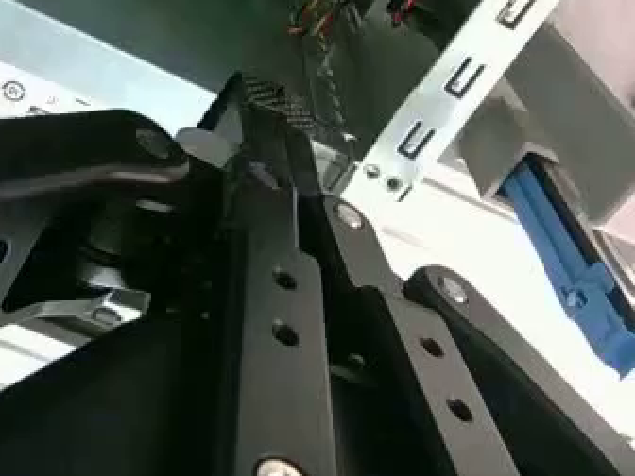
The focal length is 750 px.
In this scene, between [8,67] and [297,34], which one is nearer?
[8,67]

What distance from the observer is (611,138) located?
0.925ft

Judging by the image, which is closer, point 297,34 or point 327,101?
point 327,101

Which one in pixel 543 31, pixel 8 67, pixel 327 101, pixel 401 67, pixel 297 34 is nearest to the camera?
pixel 8 67

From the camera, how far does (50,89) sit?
206 mm

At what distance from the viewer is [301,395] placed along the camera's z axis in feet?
0.26

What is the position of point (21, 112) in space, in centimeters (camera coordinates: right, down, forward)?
(-8.7, -3.7, 21.0)

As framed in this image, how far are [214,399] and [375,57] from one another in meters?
0.19

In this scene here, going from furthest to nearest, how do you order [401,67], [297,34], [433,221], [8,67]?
[433,221] > [297,34] > [401,67] > [8,67]

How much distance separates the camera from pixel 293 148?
14.4 centimetres

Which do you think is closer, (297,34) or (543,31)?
(297,34)

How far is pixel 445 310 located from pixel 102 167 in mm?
55

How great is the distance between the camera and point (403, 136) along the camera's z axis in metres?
0.21

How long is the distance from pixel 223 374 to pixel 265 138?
0.07 metres

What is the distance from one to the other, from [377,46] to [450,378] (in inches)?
6.79

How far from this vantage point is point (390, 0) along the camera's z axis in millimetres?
198

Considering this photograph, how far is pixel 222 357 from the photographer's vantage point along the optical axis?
0.08 metres

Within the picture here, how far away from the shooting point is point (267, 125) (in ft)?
0.48

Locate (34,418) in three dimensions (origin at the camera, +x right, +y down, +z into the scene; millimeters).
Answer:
(-26, 17, 67)

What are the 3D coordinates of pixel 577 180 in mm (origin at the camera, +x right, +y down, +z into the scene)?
(93, -22, 287)

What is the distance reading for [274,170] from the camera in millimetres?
126

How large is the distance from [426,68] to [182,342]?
5.40 inches

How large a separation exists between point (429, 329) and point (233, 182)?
3.7cm
